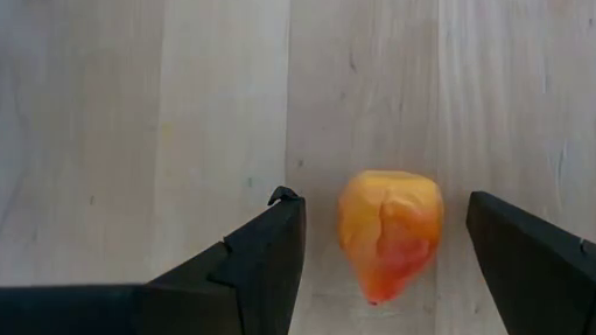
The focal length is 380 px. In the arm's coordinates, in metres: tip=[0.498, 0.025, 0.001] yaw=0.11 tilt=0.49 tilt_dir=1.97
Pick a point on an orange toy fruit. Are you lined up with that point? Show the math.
Orange toy fruit: at (391, 209)
Going straight down, the gripper lands at: (386, 205)
Error right in the picture ≈ 0.003 m
Error up in the picture ≈ 0.000 m
Picture right, in the arm's axes = (cos(yaw), sin(yaw)) = (cos(0.11), sin(0.11)) = (0.994, 0.110)
Picture up, in the arm's axes = (-sin(yaw), cos(yaw)) = (-0.110, 0.994)
Move = error right × picture right + error up × picture up = 0.003 × (0.994, 0.110) + 0.000 × (-0.110, 0.994) = (0.003, 0.000) m
New position = tip + move = (0.498, 0.025) + (0.003, 0.000) = (0.501, 0.025) m
Length of the move = √(0.003² + 0.000²) = 0.003 m
Lined up (within 0.02 m)? 0.003 < 0.02, so yes
